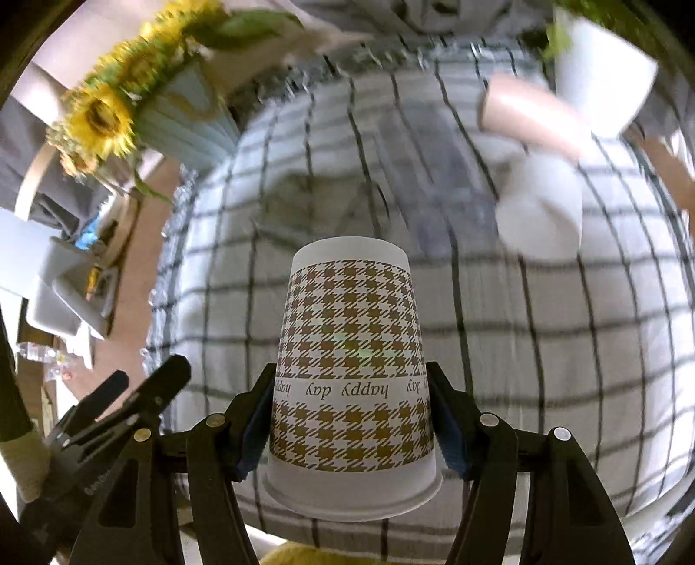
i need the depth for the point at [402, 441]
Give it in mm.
~73 millimetres

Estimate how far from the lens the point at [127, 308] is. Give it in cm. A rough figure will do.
~33 centimetres

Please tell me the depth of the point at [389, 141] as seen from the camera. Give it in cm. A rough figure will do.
~25 centimetres

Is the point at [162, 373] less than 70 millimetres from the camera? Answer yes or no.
no

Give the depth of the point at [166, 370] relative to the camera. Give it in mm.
~121 millimetres

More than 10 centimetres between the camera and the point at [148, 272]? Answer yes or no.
yes

